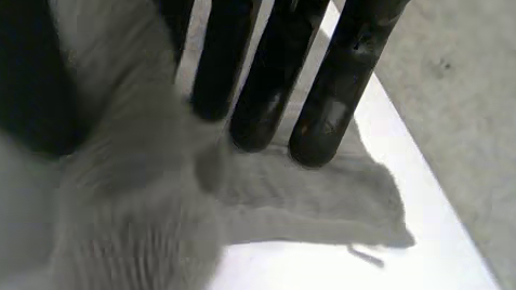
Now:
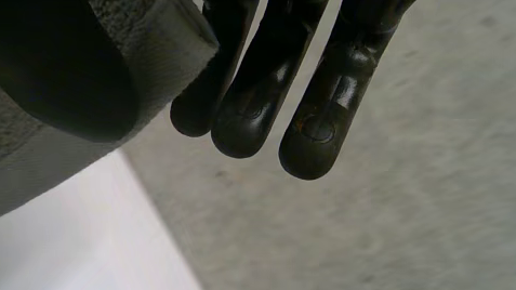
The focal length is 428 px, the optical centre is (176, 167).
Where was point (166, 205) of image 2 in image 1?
[481, 228]
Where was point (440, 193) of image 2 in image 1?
out of view
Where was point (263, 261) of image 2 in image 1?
out of view
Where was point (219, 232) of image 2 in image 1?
out of view
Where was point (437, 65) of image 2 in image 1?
out of view
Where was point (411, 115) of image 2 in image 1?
out of view
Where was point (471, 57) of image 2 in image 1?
out of view
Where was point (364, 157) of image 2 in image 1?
out of view
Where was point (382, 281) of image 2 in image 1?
out of view
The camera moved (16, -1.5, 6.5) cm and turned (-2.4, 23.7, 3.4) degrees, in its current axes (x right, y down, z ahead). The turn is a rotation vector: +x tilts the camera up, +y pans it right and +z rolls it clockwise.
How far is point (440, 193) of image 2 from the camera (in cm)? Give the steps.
Same point in image 1: out of view, so can't triangulate
Depth by eye ≈ 49.5 cm
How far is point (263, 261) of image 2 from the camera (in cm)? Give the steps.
Same point in image 1: out of view, so can't triangulate
Depth by eye ≈ 57.9 cm
